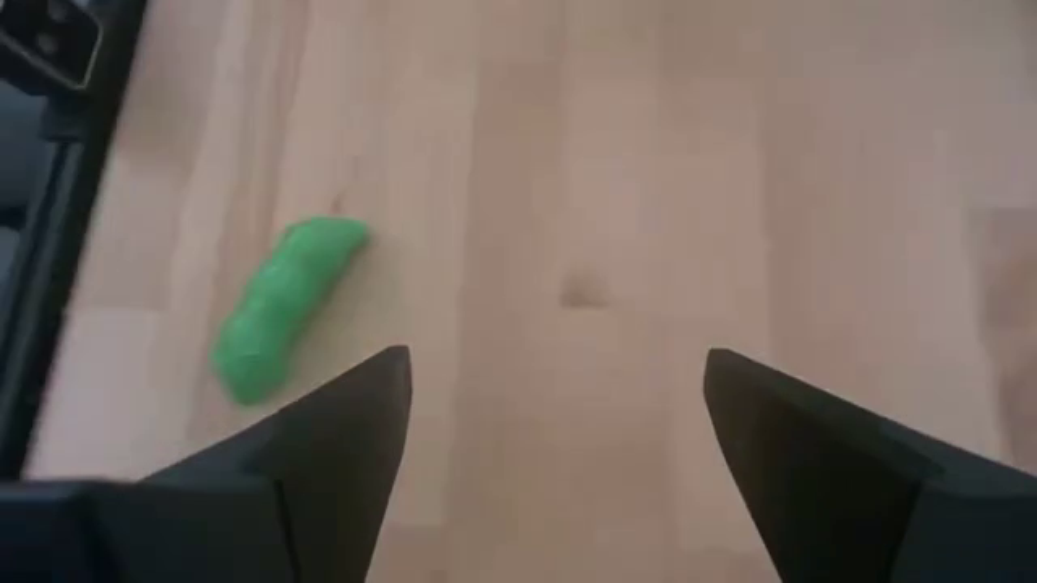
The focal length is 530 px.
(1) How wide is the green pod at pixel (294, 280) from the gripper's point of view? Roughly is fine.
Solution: Somewhere near 1in.
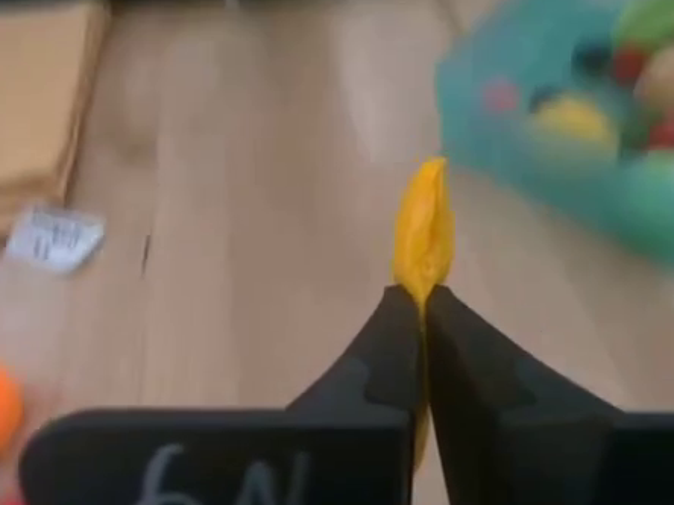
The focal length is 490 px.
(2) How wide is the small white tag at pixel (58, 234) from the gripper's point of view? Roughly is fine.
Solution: Somewhere near 2in.
